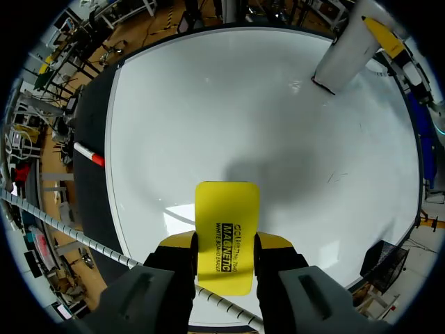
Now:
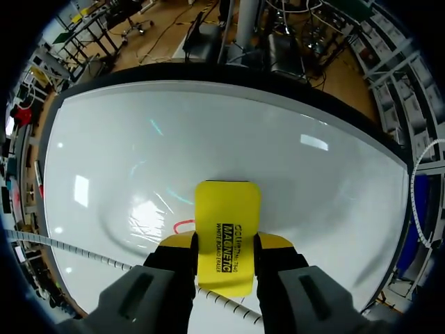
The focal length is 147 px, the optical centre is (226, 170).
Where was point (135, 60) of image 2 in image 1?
hidden
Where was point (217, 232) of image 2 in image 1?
moved
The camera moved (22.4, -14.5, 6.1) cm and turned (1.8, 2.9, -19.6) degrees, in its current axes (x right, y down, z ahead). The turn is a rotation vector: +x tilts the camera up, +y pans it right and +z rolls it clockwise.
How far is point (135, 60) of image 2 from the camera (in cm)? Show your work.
Same point in image 1: hidden, so can't triangulate
Depth by eye ≈ 101.0 cm
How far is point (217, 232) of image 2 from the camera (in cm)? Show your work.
Same point in image 1: it moved, so can't triangulate
Depth by eye ≈ 10.4 cm
